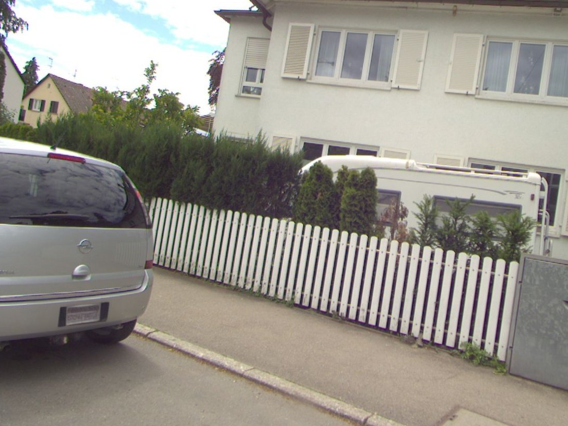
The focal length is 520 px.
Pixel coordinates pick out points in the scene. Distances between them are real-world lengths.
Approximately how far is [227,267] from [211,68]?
29553 millimetres

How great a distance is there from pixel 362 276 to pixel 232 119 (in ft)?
33.8

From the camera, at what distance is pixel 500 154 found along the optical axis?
11507 mm

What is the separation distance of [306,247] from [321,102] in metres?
7.37

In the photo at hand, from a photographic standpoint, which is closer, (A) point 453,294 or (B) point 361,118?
(A) point 453,294

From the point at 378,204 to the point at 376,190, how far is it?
0.17 meters

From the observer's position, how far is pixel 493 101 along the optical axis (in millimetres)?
11581

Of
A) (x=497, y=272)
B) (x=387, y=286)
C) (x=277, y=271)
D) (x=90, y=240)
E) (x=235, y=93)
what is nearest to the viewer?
(x=90, y=240)

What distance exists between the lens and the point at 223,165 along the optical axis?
7798mm

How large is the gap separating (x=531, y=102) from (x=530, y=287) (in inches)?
304

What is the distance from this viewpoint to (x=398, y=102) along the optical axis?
12567mm

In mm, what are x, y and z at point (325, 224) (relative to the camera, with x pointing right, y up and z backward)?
(570, -144, -6938)

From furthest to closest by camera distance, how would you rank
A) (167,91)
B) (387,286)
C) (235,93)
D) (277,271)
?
1. (235,93)
2. (167,91)
3. (277,271)
4. (387,286)

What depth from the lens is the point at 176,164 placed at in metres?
8.39

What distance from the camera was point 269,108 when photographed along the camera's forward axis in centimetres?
1399

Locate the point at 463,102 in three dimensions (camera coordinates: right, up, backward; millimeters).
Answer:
(4312, 2570, -11909)

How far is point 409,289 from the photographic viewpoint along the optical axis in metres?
6.06

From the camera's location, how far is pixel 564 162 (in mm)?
10928

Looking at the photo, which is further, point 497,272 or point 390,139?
point 390,139

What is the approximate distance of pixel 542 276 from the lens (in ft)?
16.2

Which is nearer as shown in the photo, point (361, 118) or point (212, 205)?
point (212, 205)

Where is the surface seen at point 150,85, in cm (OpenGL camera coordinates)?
(-294, 274, -1186)

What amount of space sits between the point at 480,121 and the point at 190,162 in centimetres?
717
